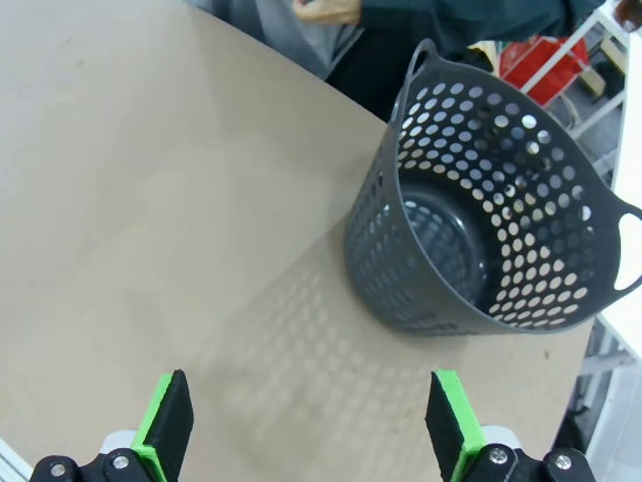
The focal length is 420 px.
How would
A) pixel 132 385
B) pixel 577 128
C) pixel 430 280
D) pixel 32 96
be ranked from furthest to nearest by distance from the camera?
pixel 577 128 → pixel 32 96 → pixel 132 385 → pixel 430 280

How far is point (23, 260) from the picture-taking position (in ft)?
1.245

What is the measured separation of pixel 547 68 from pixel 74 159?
6.125 ft

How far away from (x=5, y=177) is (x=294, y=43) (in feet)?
1.367

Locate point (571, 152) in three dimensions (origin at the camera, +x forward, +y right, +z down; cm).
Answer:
(36.7, 24.9, -9.1)

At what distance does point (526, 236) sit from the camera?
436 millimetres

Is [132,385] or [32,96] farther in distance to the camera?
[32,96]

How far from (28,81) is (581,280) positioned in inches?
27.31

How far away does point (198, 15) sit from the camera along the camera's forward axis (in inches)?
21.46

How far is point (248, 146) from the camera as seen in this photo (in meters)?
0.489

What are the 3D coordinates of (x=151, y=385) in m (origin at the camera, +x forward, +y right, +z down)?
(0.375, -0.166, 0.139)

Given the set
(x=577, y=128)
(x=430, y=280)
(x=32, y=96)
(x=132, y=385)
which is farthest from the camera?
(x=577, y=128)

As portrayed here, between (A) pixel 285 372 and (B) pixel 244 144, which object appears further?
(B) pixel 244 144

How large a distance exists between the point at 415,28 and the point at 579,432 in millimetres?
1531

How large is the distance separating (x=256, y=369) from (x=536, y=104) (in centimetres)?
38.6

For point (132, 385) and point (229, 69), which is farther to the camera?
point (229, 69)

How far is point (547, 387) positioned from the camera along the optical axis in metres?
0.479

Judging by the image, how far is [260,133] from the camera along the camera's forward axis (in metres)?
0.499

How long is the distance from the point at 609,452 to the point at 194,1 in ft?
5.917

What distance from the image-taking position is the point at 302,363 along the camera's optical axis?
0.419m

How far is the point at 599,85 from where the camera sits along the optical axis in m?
2.098

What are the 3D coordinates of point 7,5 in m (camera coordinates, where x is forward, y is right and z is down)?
(0.483, -0.516, -0.401)

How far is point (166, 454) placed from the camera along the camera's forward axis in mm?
108
